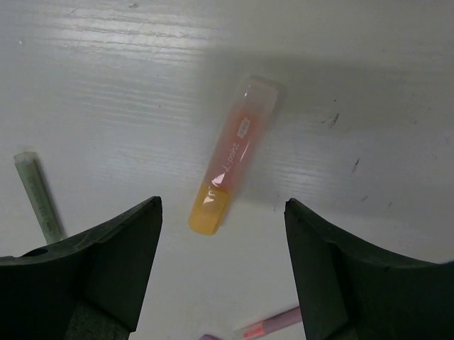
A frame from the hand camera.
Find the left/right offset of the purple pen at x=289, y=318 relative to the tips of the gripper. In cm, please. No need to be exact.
Right by 6 centimetres.
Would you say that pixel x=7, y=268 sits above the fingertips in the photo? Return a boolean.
False.
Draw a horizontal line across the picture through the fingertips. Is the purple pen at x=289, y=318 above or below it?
Below.
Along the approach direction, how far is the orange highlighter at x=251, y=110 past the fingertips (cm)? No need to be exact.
6 centimetres.
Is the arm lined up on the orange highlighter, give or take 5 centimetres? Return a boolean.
True
